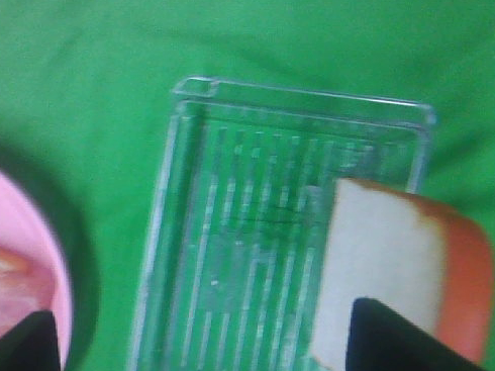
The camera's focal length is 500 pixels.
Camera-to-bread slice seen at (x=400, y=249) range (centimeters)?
roughly 20.5 cm
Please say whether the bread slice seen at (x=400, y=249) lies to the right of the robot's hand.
yes
